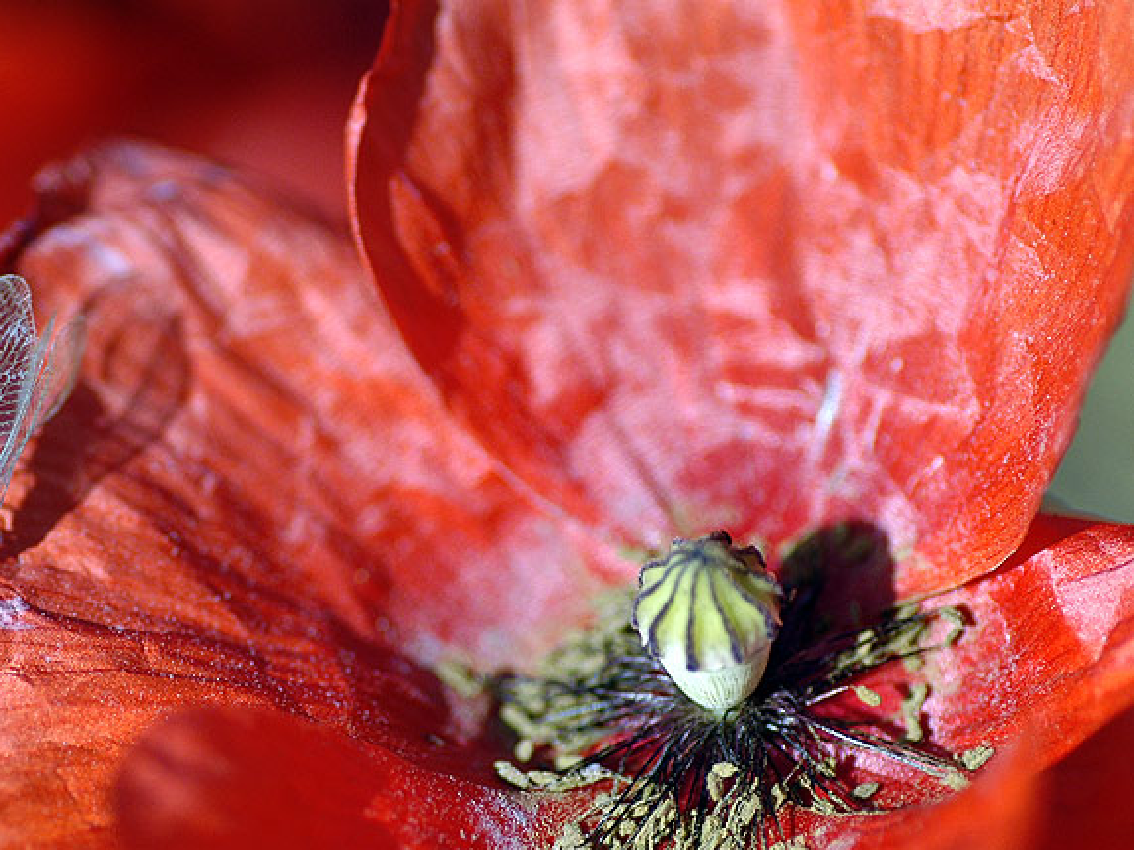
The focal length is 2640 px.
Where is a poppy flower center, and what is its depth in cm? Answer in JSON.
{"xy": [722, 722], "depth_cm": 13.1}
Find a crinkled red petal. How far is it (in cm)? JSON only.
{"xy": [162, 604], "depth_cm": 12.8}
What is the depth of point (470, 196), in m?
0.135
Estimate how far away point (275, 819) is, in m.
0.115
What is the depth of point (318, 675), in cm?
13.0
